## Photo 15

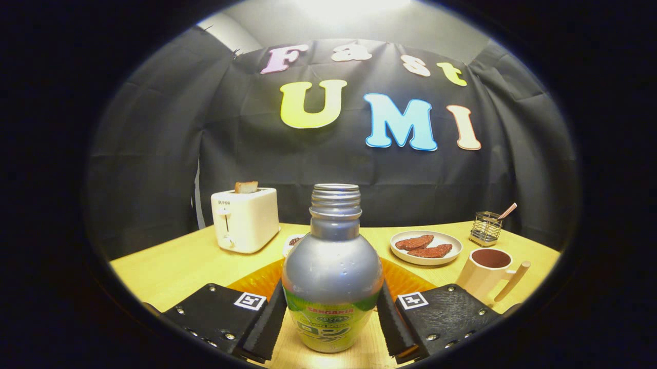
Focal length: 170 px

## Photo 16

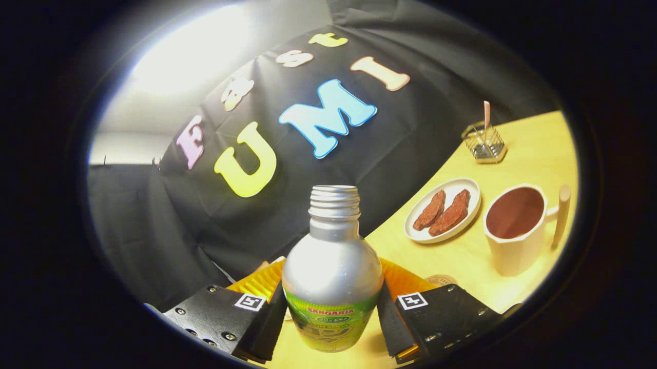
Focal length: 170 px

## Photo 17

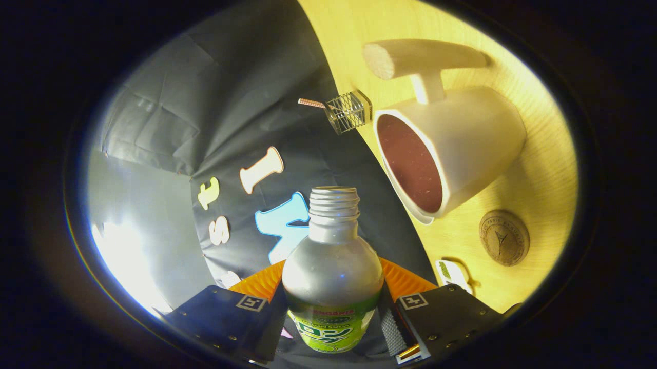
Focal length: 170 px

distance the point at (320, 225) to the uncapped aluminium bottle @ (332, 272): 0.030 m
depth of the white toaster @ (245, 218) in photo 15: 0.333 m
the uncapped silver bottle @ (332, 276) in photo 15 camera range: 0.077 m
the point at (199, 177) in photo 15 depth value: 0.668 m
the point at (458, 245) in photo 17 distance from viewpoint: 0.215 m
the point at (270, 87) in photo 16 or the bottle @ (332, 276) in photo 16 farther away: The point at (270, 87) in photo 16
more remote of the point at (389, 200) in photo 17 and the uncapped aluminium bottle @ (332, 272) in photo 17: The point at (389, 200) in photo 17
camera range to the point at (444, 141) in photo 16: 0.579 m
